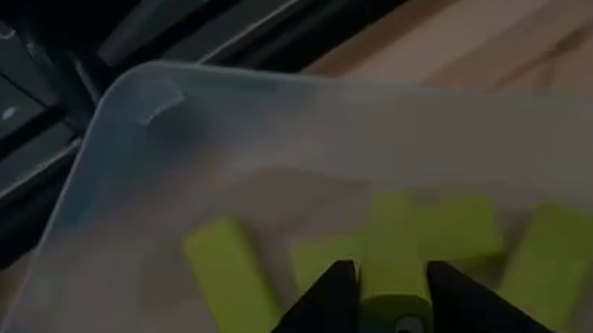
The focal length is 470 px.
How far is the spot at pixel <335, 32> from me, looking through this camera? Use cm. It's roughly 22.4 centimetres from the lens.
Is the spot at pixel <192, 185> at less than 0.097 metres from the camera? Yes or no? No
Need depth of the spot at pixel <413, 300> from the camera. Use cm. Around 7.7 centimetres.
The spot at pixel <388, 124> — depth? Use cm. Looks like 20.4 centimetres.
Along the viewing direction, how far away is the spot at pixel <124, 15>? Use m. 1.433 metres or so.
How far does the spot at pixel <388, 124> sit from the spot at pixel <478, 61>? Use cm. 4.9 centimetres
